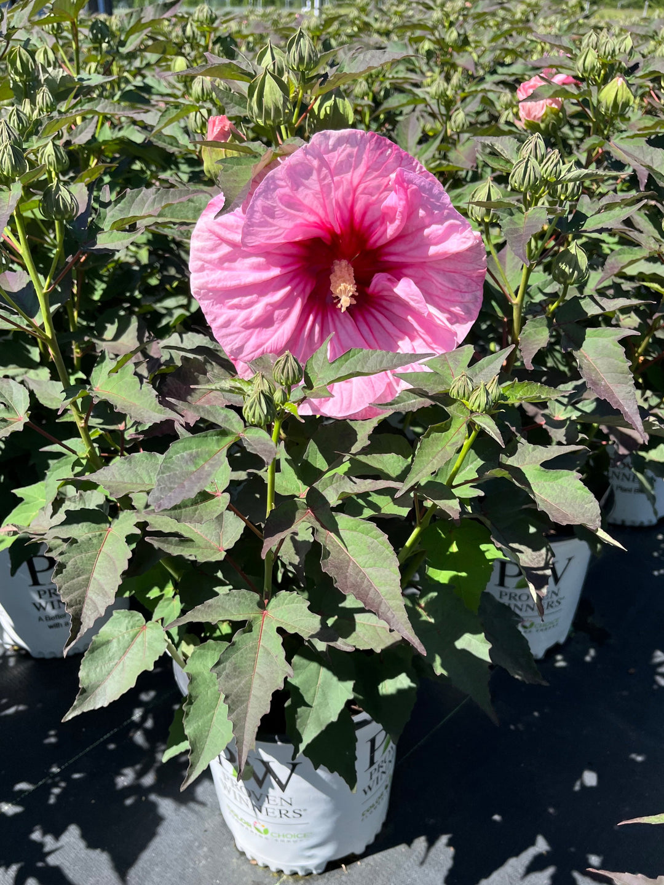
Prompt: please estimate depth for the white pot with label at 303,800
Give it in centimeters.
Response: 105.0 centimetres

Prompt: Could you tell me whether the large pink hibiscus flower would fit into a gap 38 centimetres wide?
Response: yes

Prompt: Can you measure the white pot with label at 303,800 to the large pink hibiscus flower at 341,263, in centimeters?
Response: 49.6 centimetres

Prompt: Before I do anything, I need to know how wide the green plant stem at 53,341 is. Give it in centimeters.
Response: 0.7 centimetres

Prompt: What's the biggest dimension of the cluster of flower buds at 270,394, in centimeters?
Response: 5.5 centimetres

